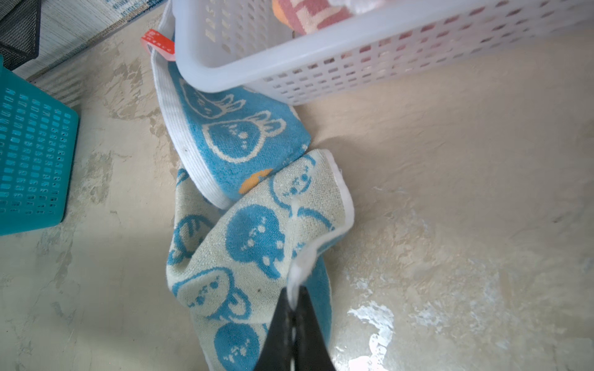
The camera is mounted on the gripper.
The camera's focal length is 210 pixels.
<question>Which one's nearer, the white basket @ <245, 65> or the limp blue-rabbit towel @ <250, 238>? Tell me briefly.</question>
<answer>The white basket.</answer>
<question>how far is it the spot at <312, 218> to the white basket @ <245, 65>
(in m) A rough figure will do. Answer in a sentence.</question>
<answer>I get 0.10 m.</answer>
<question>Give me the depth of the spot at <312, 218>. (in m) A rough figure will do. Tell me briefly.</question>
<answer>0.15 m, roughly.</answer>
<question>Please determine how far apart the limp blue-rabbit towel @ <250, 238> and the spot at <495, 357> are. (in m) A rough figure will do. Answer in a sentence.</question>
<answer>It's about 0.18 m.</answer>
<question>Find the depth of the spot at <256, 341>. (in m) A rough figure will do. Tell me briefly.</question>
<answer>Roughly 0.17 m.</answer>
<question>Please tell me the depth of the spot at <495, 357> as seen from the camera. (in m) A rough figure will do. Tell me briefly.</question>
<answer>Roughly 0.14 m.</answer>
